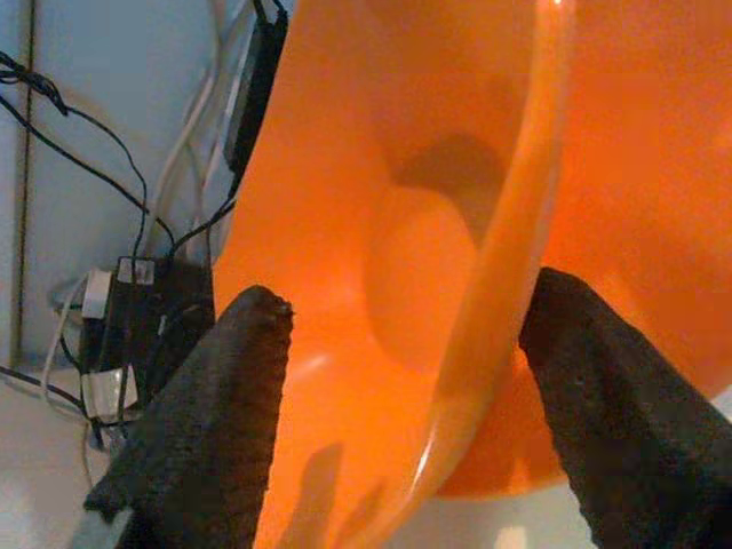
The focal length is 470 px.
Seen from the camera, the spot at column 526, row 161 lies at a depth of 7.1 centimetres.
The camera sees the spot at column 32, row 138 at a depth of 41.4 centimetres.
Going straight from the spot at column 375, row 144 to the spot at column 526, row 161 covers 14.1 centimetres.
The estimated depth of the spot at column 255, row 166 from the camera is 22.4 centimetres.
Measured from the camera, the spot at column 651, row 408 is 6.2 centimetres away.
